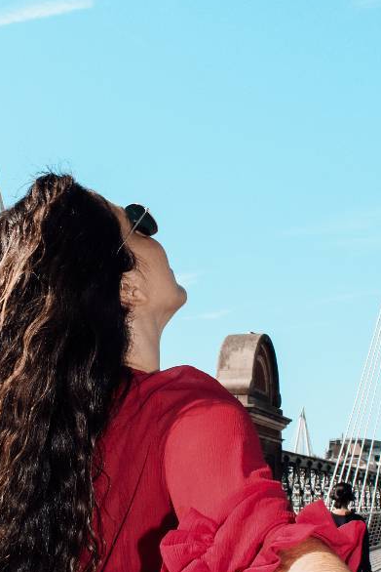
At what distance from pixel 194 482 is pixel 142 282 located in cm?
53

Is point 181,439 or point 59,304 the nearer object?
point 181,439

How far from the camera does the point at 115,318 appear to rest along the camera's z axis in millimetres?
1476

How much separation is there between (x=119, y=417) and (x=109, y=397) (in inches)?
1.2

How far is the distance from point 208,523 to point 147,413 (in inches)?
11.7

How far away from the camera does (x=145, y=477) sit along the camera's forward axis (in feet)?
4.32

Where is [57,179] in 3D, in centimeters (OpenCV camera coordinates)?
(-21, -17, 160)

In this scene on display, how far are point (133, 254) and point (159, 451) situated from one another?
0.38 meters

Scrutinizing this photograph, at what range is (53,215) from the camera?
152cm

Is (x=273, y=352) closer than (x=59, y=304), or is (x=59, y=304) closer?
(x=59, y=304)

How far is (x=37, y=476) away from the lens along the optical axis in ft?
4.36

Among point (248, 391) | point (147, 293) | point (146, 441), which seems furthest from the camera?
point (248, 391)

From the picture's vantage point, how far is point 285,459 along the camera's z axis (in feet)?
102

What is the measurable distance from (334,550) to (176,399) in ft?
1.15

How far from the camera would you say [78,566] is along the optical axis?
127 cm

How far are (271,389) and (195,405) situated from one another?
1835cm

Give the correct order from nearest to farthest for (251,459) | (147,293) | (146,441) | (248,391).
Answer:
(251,459) < (146,441) < (147,293) < (248,391)

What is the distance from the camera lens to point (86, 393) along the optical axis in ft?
4.52

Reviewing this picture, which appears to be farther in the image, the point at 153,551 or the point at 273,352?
the point at 273,352

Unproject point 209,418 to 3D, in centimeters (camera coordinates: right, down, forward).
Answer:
(2, 15, 118)

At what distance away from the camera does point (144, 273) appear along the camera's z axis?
160 centimetres

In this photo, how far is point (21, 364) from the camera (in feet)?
4.59

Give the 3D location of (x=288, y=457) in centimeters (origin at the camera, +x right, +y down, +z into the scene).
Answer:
(316, 552, 3342)
